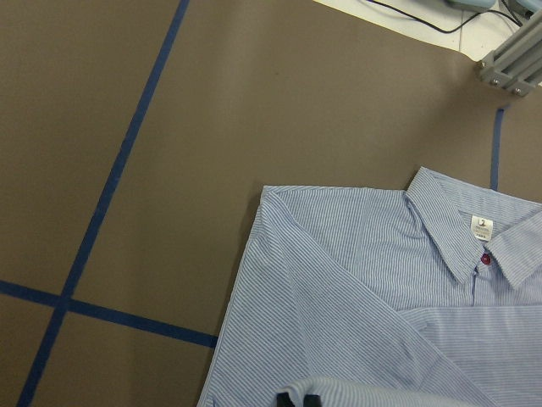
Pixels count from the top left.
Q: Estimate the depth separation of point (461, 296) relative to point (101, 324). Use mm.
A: Approximately 77 mm
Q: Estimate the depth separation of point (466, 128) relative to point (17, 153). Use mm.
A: Approximately 115 mm
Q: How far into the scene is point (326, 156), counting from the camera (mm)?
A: Approximately 420 mm
